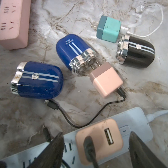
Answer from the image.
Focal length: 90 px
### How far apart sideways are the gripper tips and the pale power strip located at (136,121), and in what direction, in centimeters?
right 5.5 centimeters

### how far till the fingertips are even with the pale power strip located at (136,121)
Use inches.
roughly 1.4 inches

